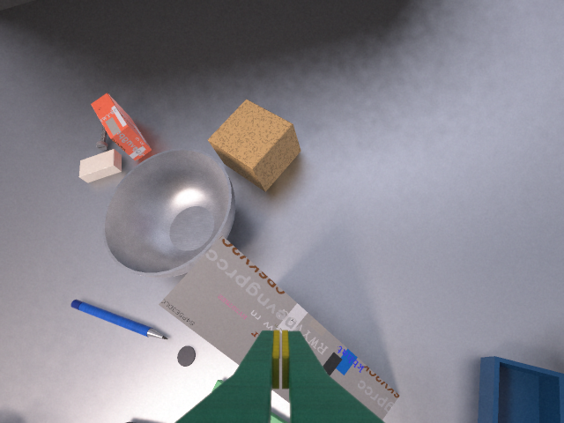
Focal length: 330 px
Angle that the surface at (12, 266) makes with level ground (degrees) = 0
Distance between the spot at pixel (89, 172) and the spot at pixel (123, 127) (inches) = 3.6
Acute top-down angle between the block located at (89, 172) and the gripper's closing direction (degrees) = 13
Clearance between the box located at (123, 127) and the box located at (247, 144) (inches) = 4.9
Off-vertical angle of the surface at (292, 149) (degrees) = 0
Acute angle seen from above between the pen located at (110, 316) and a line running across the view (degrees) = 18
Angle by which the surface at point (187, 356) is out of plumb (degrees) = 90
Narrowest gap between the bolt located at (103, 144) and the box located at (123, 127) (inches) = 0.3
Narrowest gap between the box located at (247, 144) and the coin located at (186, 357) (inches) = 7.6
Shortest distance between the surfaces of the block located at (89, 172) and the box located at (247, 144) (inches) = 6.3
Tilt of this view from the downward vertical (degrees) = 28
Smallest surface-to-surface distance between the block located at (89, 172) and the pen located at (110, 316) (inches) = 6.9
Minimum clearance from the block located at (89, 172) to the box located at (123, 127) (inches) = 0.5
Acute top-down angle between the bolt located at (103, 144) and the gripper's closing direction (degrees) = 84
